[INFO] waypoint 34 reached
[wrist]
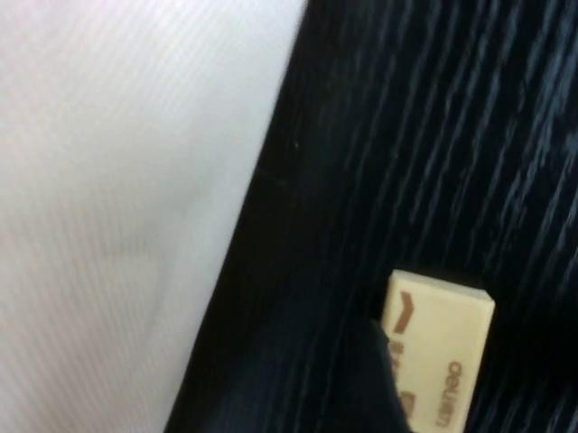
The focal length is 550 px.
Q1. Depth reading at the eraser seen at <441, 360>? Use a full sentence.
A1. The depth of the eraser seen at <441, 360> is 10.4 centimetres.

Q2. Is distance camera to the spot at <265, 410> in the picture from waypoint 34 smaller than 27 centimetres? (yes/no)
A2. yes

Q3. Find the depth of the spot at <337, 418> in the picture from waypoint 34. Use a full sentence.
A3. The camera depth at the spot at <337, 418> in the picture from waypoint 34 is 7.4 centimetres.

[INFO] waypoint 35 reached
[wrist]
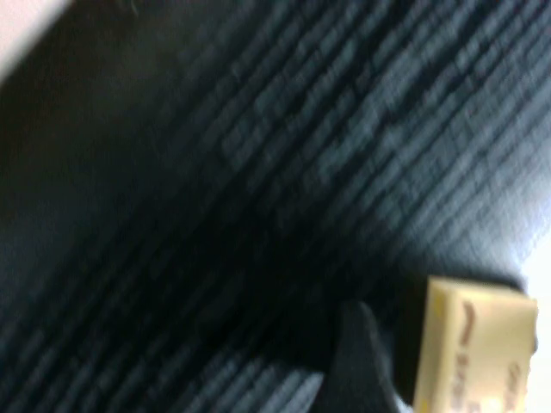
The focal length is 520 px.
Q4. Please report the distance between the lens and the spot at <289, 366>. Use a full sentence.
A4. The camera is separated from the spot at <289, 366> by 11.3 centimetres.

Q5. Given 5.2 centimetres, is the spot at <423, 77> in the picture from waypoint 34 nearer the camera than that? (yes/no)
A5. no

